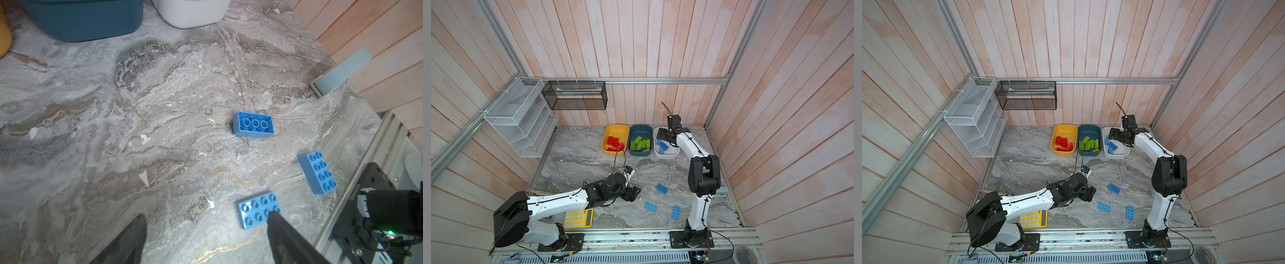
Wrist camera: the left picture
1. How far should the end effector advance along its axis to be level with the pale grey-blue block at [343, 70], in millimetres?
264 mm.
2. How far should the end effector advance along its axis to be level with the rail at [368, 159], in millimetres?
205 mm.
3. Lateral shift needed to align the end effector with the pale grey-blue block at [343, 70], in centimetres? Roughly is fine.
28 cm right.
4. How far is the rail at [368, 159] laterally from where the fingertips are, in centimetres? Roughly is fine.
35 cm right.
